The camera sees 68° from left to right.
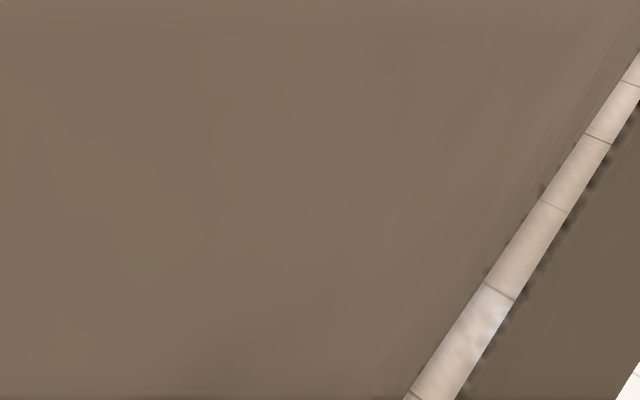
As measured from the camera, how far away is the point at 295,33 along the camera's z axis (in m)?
0.122

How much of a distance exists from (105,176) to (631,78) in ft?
6.141

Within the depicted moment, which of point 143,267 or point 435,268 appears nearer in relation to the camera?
point 143,267

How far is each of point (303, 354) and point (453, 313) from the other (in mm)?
708

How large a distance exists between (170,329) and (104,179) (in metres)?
0.064

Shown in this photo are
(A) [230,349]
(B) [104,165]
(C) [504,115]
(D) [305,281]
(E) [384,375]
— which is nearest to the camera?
(B) [104,165]

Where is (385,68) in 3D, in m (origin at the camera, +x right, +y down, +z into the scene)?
(0.024, -0.047, 0.171)

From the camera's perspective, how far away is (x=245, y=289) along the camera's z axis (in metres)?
0.170

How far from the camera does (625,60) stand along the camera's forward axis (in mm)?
1272

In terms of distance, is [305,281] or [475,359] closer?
[305,281]

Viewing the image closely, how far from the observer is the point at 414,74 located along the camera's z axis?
0.195m

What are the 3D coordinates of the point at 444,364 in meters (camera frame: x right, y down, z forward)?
(0.262, 0.346, 1.001)

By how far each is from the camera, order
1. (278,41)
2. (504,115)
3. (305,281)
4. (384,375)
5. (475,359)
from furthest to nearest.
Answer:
(475,359), (384,375), (504,115), (305,281), (278,41)

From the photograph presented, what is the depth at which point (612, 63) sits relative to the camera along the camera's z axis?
976 millimetres

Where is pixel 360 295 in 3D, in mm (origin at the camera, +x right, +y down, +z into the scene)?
(26, 60, 300)

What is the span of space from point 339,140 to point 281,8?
65mm

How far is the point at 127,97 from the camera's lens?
0.299ft

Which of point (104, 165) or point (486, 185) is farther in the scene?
point (486, 185)

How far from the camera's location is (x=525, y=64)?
1.140ft

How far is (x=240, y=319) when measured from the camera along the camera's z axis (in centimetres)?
17.9

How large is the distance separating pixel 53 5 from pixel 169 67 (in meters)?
0.025

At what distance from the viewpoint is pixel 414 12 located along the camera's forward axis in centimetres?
16.8

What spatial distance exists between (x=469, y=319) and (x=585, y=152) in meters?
0.667
